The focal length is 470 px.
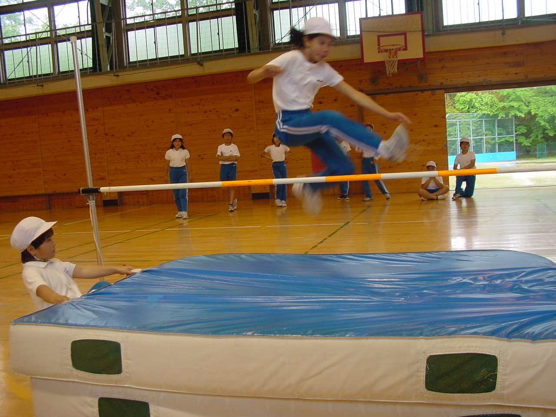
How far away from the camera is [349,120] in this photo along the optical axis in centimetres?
261

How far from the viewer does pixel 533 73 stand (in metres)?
8.98

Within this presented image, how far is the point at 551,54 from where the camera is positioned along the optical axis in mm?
8906

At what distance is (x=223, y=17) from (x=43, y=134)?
5.28 m

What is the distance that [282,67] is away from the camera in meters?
2.54

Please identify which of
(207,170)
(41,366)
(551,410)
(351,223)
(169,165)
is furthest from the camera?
(207,170)

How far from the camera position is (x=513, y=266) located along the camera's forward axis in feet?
8.18

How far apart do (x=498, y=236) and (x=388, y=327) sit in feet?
11.2

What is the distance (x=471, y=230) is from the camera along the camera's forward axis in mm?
4863

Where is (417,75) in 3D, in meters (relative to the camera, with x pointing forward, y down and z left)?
(9.30, -2.64, -2.77)

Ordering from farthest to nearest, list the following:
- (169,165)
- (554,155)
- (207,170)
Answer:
(554,155), (207,170), (169,165)

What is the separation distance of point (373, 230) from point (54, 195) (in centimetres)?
914

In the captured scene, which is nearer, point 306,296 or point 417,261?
point 306,296

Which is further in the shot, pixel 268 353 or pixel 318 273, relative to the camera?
pixel 318 273

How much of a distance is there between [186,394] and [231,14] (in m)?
9.87

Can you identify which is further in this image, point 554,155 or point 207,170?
point 554,155

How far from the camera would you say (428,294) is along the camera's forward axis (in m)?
2.02

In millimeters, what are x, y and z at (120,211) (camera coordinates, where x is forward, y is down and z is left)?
(9891, 59, 3306)

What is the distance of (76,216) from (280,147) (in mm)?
4509

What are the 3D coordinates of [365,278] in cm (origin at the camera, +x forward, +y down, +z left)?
(243, 36, -45)

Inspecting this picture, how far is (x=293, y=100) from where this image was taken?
261cm

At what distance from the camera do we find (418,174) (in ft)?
8.25

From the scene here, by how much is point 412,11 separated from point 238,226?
587 centimetres
